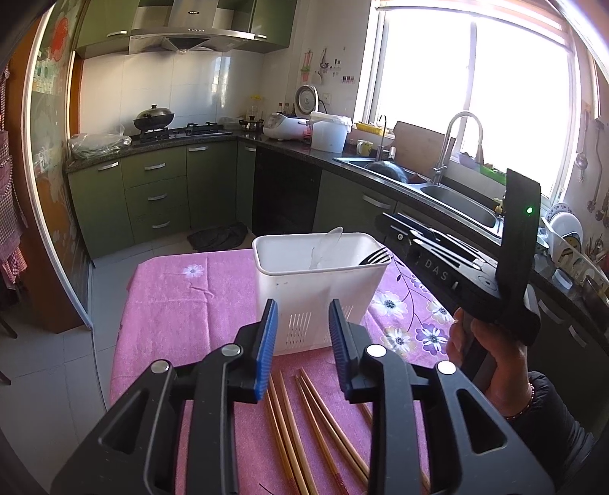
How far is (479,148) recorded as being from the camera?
0.72 metres

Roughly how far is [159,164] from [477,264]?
1.68 metres

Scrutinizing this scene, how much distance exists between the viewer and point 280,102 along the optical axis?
1.76m

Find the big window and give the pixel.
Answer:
[475, 87]

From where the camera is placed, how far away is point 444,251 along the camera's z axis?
15.8cm

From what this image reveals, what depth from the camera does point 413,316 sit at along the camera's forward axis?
387mm

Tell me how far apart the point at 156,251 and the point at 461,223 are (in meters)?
1.88

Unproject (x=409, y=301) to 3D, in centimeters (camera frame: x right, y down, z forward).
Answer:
(21.2, 10.4, 42.2)

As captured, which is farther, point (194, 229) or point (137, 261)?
point (194, 229)

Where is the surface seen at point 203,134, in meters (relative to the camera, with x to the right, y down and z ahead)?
(-0.703, -0.809, 1.410)

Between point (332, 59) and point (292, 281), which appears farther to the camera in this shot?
point (332, 59)

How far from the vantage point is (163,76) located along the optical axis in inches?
50.49

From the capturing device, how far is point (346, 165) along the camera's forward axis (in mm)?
994

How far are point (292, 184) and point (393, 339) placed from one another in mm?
1045

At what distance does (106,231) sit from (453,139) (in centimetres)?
225.2

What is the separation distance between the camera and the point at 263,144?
1.33 metres

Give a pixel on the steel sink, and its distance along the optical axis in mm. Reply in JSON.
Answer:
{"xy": [452, 197], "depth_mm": 984}

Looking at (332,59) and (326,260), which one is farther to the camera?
(332,59)

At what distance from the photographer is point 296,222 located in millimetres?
1318
